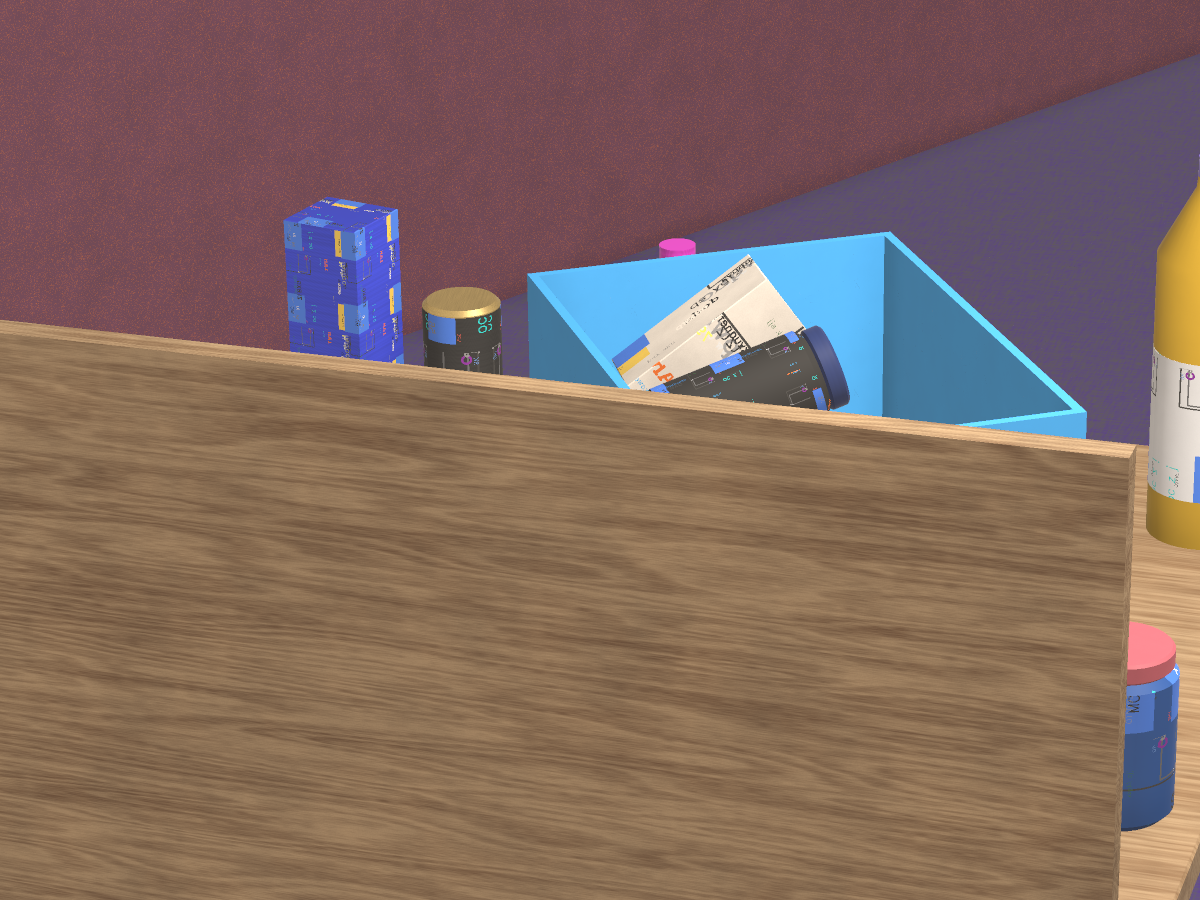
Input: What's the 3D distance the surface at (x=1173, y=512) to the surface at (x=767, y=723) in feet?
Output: 2.8
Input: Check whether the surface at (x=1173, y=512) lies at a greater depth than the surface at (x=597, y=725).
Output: Yes.
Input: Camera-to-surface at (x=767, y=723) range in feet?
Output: 7.4
